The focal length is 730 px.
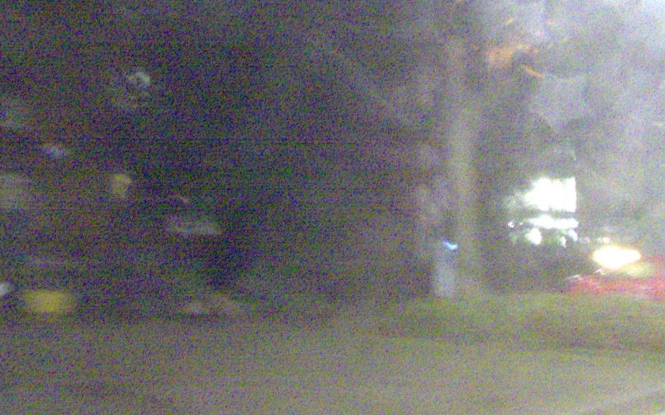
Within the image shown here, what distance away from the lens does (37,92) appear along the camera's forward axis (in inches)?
821

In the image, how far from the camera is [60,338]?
11.1 meters

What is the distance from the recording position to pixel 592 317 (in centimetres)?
1138

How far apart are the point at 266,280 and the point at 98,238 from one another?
25.8ft

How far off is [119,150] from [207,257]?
10.8 ft

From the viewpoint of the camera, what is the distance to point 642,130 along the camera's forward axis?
55.0 metres

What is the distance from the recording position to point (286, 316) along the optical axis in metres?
14.6

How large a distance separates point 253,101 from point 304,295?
4.13 m

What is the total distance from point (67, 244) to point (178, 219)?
5.57m

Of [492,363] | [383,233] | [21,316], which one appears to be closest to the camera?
[492,363]

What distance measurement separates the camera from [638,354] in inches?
425

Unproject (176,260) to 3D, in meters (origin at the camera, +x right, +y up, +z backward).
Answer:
(-4.10, -1.33, -18.76)

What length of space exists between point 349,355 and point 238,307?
5018mm

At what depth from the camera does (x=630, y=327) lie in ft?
36.6

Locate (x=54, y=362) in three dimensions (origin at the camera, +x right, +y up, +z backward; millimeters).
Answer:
(-3524, -1880, -8876)

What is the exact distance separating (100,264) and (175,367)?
32.2 feet

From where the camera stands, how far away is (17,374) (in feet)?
26.7

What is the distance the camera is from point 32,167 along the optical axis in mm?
20645

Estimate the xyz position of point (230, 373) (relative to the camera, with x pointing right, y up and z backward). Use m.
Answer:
(-1.22, -1.90, -8.53)

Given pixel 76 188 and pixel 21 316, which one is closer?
pixel 21 316

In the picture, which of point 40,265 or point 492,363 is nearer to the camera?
point 492,363

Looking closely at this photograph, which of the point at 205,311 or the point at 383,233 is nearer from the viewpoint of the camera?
the point at 205,311

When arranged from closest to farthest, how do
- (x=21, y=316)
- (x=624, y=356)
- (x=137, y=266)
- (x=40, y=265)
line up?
1. (x=624, y=356)
2. (x=21, y=316)
3. (x=137, y=266)
4. (x=40, y=265)
